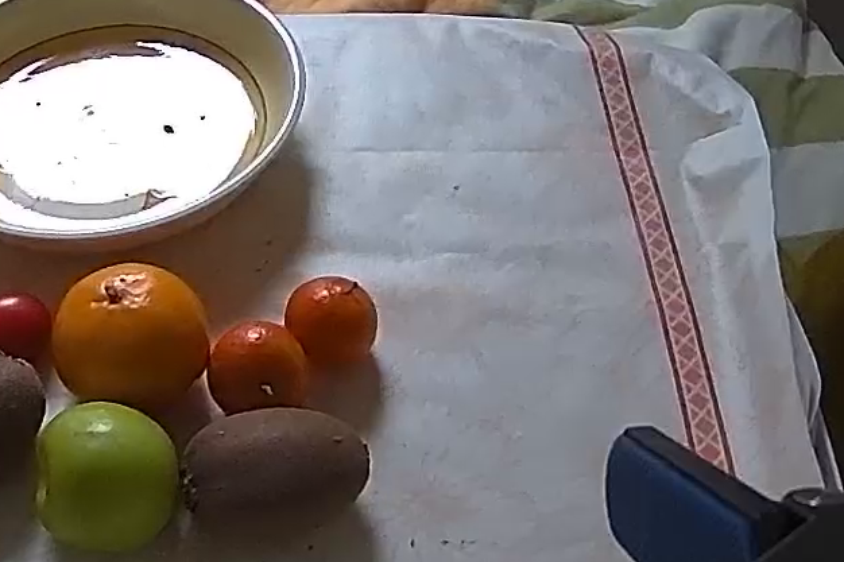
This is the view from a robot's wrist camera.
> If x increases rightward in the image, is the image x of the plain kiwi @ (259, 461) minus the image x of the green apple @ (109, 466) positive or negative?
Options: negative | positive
positive
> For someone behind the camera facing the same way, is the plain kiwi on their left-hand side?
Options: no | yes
yes
